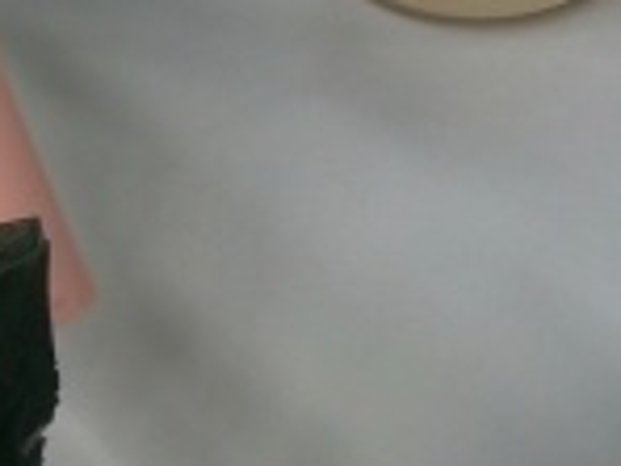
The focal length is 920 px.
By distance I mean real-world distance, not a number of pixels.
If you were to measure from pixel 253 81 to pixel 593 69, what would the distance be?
0.308 ft

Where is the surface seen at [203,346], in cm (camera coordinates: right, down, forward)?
(-2.3, 2.5, 20.4)

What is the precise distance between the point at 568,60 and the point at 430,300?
0.292ft

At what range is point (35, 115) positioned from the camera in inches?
10.01

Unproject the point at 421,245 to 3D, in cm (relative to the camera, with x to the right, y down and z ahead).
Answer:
(2.7, 0.3, 21.6)

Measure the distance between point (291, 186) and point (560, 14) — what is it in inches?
3.88

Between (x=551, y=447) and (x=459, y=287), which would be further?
(x=459, y=287)

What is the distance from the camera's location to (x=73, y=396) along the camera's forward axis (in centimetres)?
19.9

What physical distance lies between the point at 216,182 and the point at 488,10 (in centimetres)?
9.1

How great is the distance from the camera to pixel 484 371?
194 mm

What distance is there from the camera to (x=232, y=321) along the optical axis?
0.21 meters

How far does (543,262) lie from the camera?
0.687ft

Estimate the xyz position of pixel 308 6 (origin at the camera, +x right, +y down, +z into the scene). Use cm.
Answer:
(0.0, -6.8, 27.5)

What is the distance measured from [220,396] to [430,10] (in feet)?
0.42

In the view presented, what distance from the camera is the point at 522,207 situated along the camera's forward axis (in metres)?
0.22

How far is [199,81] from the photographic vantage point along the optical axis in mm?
257

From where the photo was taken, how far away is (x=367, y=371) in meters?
0.20

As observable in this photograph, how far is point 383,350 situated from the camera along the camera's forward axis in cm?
19.9

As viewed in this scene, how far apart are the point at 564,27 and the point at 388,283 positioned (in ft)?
0.34
